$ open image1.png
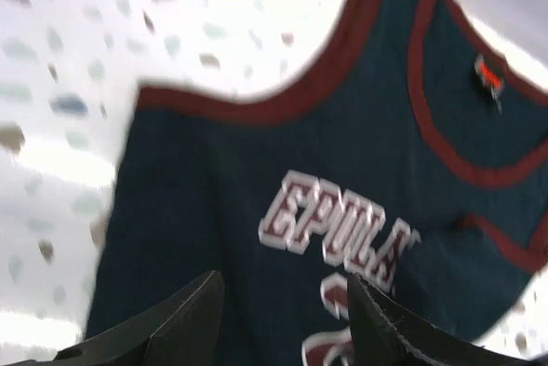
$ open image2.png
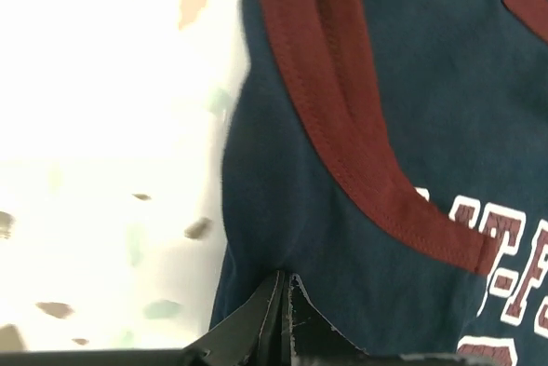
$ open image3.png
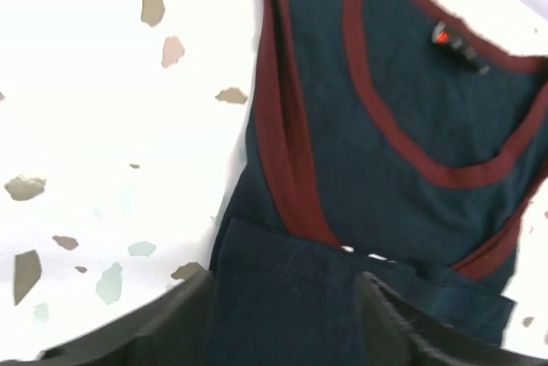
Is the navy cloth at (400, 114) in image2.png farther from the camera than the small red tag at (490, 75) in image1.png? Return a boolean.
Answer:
False
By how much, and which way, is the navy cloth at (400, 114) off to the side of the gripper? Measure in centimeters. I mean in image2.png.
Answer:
right 4.9
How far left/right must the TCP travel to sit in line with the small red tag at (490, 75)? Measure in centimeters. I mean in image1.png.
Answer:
right 19.7
